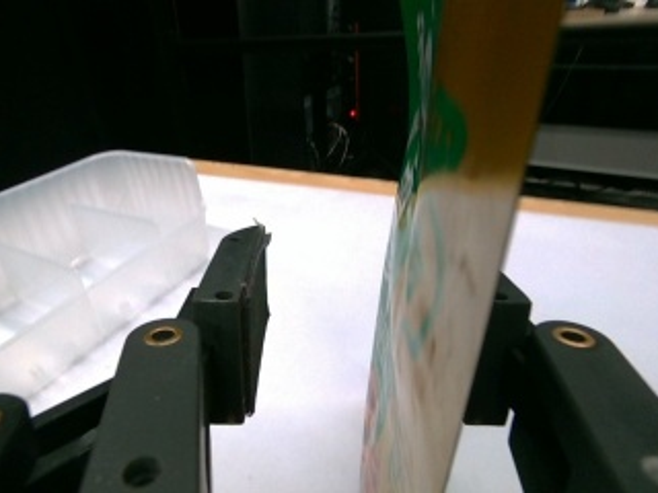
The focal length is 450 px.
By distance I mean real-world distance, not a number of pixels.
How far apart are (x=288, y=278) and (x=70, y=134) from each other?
1.269 meters

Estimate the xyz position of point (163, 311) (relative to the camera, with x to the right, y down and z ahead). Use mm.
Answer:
(-136, 53, 358)

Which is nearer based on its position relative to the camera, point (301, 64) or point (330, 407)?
point (330, 407)

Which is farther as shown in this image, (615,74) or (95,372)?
(615,74)

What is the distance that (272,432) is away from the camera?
0.835ft

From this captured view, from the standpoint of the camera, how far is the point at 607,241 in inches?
15.90

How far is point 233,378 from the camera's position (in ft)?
0.253

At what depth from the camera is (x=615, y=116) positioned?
153.4 cm

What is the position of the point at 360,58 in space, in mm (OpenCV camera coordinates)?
(138, -829, 1976)

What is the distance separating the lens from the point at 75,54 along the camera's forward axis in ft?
4.243

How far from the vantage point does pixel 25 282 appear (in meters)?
0.351

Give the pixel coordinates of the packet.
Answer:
[441,255]

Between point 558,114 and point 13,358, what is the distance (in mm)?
1748

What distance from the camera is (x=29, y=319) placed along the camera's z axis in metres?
0.355

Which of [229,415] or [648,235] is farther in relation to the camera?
[648,235]

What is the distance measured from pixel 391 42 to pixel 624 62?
866 mm

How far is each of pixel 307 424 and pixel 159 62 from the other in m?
1.474

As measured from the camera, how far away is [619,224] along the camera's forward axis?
0.425 metres
